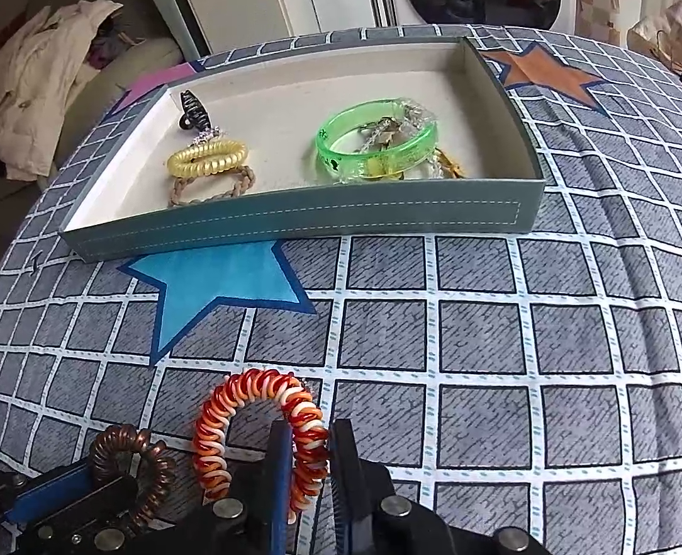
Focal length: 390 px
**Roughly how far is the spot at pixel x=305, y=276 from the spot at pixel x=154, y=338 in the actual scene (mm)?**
Roughly 88 millimetres

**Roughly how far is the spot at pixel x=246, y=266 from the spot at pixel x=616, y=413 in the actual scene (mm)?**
Roughly 196 millimetres

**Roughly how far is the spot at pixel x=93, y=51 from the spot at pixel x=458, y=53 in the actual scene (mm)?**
Roughly 1137 millimetres

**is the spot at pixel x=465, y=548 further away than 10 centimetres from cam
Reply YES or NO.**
NO

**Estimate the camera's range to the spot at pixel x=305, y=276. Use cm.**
Roughly 19.4 centimetres

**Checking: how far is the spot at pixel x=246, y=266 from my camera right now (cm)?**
Roughly 20.6 centimetres

